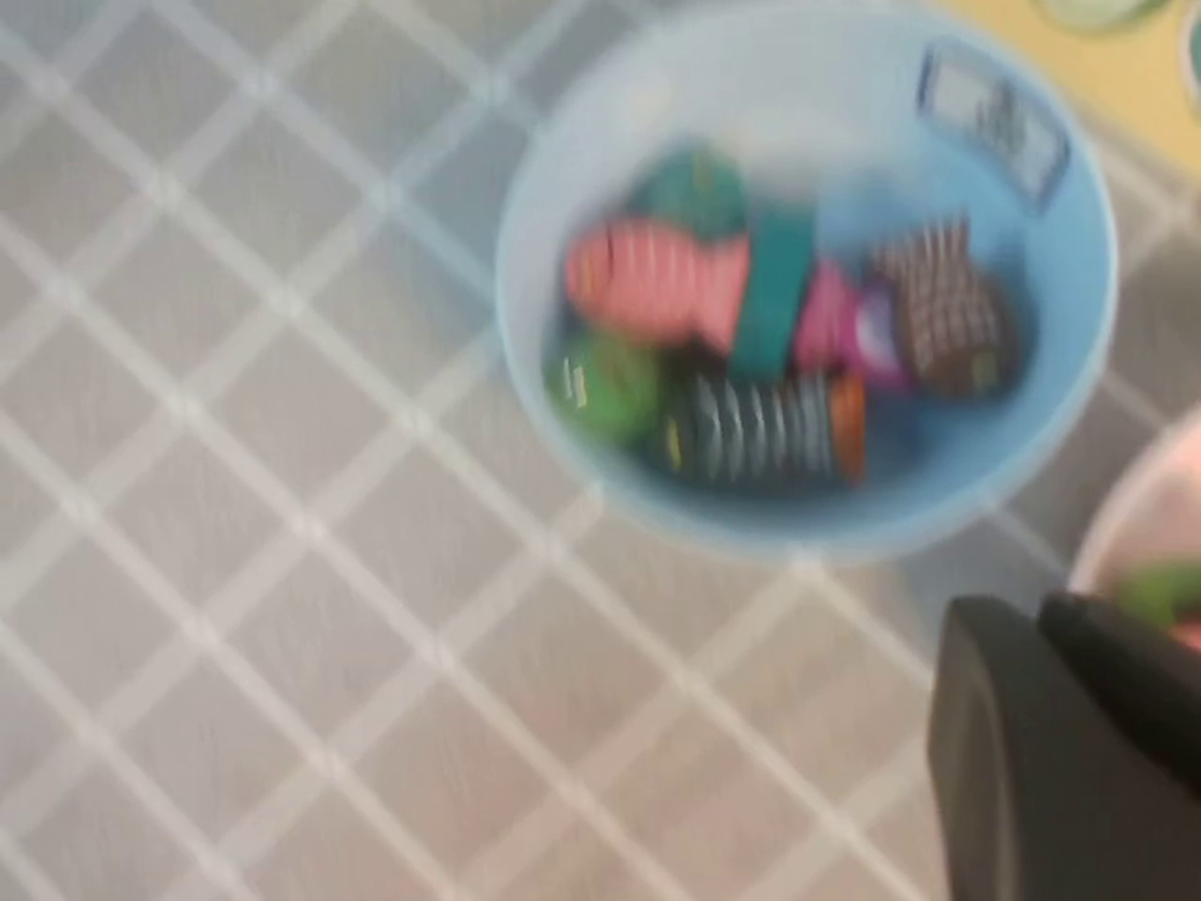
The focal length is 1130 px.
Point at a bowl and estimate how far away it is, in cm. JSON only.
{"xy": [565, 209], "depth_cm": 24.8}
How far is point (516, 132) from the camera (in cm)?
28.3
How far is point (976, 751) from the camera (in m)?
0.101
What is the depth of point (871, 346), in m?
0.247
